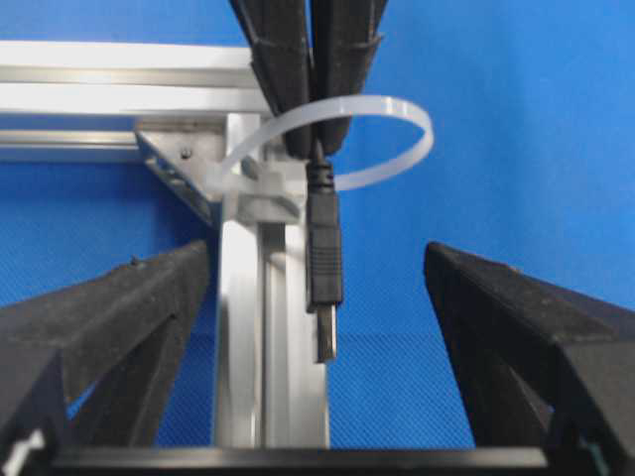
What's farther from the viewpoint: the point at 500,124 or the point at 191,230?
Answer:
The point at 500,124.
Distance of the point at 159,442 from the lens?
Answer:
181mm.
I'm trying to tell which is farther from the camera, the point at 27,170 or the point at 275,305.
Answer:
The point at 27,170.
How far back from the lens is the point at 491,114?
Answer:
248mm.
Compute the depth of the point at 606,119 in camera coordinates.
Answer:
252mm.
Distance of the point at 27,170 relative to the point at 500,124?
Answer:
177mm.
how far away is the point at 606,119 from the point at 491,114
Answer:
48mm.
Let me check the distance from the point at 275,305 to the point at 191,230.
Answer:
52mm.
